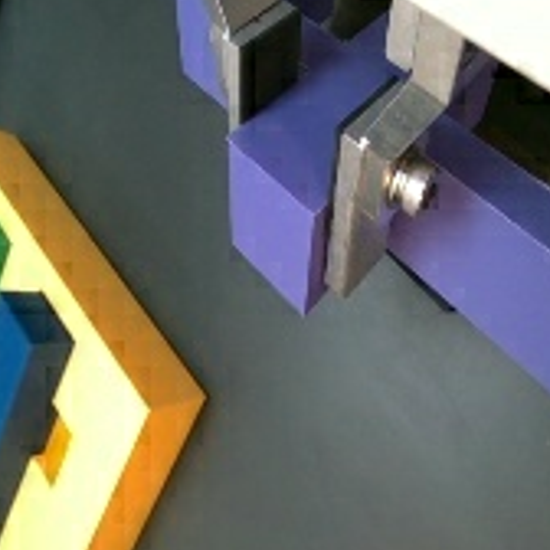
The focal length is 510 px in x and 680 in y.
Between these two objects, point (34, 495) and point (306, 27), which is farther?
point (34, 495)

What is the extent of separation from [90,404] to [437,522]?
0.19 meters

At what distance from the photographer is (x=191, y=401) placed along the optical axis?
11.70 inches

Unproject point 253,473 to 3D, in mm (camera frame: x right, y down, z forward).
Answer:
(-12, 87, 295)

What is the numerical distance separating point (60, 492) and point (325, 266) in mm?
225

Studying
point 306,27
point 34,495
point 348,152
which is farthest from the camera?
point 34,495

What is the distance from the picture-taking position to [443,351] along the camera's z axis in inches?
9.74

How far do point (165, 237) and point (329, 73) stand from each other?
0.19m

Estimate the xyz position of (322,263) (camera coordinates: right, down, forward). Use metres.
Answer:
(0.014, -0.002, 0.149)

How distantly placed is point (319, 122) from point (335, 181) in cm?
2.1

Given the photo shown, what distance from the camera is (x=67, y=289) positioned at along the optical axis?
0.973 ft

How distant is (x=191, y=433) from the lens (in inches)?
12.48

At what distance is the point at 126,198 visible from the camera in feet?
1.14

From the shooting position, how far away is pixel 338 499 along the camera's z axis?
270mm

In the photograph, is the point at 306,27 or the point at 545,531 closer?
the point at 306,27

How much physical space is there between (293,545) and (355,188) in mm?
204

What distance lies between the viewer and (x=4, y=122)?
1.361ft

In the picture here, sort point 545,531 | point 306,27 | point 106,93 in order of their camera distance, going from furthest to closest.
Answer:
point 106,93
point 545,531
point 306,27

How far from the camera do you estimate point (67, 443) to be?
0.32m

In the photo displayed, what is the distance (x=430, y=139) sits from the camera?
0.15 metres

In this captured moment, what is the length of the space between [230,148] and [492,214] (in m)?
0.07

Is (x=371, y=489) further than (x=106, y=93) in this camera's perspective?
No

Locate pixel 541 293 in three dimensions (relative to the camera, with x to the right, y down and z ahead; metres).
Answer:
(0.072, 0.004, 0.137)
